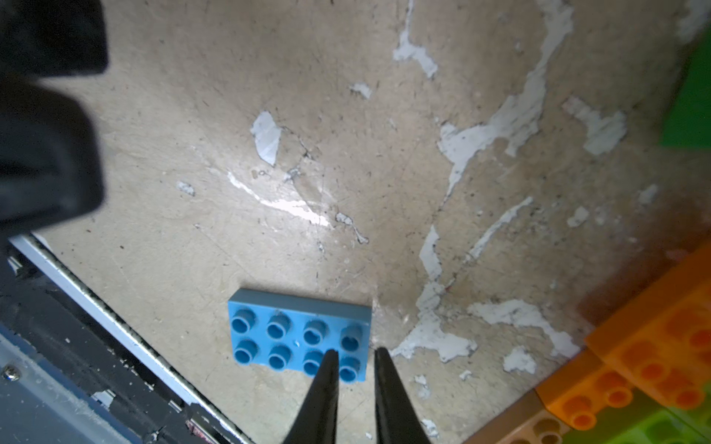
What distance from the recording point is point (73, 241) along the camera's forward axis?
0.123 metres

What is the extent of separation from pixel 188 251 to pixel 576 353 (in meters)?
0.179

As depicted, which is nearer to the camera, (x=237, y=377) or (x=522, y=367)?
(x=522, y=367)

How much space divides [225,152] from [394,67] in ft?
0.233

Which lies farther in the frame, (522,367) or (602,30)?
(522,367)

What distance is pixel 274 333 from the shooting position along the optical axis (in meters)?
0.110

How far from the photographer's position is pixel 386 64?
85mm

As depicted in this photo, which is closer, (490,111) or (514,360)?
(490,111)

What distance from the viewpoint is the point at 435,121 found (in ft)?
0.289

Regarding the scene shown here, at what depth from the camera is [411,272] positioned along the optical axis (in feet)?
0.349

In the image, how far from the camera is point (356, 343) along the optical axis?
4.22 inches

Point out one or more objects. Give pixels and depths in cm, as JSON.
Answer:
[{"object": "blue lego brick", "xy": [293, 334], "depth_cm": 11.1}]

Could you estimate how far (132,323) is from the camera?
13.4 cm

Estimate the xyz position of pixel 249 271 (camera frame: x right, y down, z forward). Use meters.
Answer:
(-0.048, 0.022, 0.116)

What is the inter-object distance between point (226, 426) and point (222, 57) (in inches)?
7.21

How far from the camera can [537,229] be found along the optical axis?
0.095m

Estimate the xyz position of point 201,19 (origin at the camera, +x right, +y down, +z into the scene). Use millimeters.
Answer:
(-53, -66, 87)

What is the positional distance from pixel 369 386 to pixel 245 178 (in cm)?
11.1
